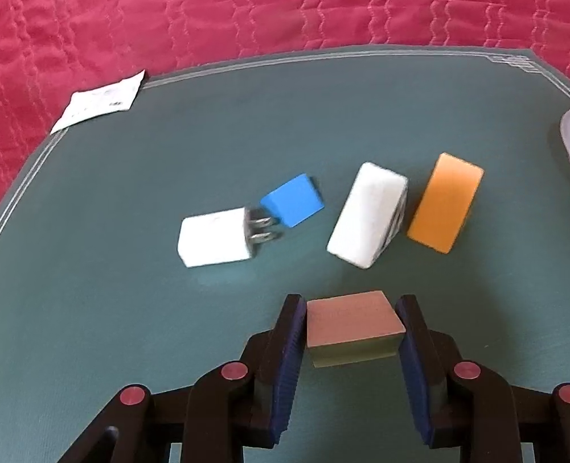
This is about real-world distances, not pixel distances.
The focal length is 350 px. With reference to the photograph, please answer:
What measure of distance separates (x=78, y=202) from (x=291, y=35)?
1.213ft

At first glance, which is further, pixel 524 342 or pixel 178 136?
pixel 178 136

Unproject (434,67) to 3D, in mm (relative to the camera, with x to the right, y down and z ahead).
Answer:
(188, -215, 391)

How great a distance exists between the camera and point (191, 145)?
329mm

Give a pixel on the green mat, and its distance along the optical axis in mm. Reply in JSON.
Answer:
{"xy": [123, 325], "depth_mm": 200}

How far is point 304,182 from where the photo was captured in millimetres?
237

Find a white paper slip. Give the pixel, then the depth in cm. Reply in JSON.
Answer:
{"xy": [99, 100], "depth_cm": 45.2}

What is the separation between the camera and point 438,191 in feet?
0.657

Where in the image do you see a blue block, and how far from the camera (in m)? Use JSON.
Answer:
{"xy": [293, 200], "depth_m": 0.234}

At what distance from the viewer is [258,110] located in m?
0.358

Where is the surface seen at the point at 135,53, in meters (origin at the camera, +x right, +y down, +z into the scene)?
(-0.249, -0.269, 0.465)

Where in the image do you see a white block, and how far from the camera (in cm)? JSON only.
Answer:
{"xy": [365, 214], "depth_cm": 20.1}

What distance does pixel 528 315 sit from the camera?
15.9cm

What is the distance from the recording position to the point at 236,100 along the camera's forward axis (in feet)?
1.251

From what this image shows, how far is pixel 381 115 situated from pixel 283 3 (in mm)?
260

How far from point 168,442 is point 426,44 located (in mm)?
575

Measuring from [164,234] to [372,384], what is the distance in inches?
6.90

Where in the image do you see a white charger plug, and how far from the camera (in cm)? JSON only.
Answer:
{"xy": [216, 240], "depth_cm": 20.6}

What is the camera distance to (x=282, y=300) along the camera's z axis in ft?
0.649

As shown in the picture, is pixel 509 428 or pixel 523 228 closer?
pixel 509 428

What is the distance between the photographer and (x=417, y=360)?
0.078 m

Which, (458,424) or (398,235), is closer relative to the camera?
(458,424)

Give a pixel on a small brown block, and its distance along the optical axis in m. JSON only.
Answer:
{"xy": [355, 325], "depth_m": 0.103}
